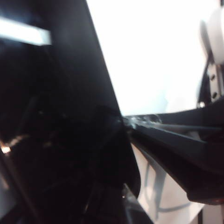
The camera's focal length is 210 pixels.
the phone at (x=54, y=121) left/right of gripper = left
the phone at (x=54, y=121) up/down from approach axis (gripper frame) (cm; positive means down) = -2.4
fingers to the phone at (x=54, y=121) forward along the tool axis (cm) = 2.5
